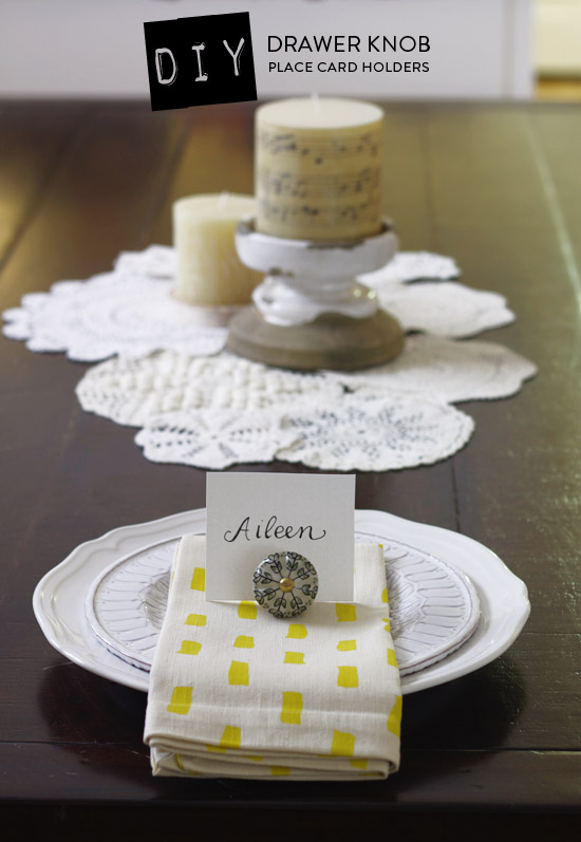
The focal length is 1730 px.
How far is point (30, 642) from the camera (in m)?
1.036
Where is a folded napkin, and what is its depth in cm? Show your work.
Position in the image: (275, 684)
Edge pixels: (152, 679), (399, 688)
Size in the image = √((399 − 152)² + (688 − 679)²) = 247 px
Real size ≈ 13.2 cm
Distance from the camera = focal length × real size / size in the image = 1730 × 13.2 / 247 = 92.5 cm
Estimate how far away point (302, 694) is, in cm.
91.8
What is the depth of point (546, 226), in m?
1.818
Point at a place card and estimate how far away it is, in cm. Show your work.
Position in the image: (279, 528)
Edge pixels: (206, 534), (354, 525)
Size in the image = √((354 − 206)² + (534 − 525)²) = 148 px
Real size ≈ 8.4 cm
Distance from the camera = focal length × real size / size in the image = 1730 × 8.4 / 148 = 98.2 cm
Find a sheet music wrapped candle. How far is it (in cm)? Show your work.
Position in the image: (319, 168)
Edge pixels: (318, 98), (319, 240)
Size in the image = √((319 − 318)² + (240 − 98)²) = 142 px
Real size ≈ 11.4 cm
Distance from the camera = focal length × real size / size in the image = 1730 × 11.4 / 142 = 138.9 cm
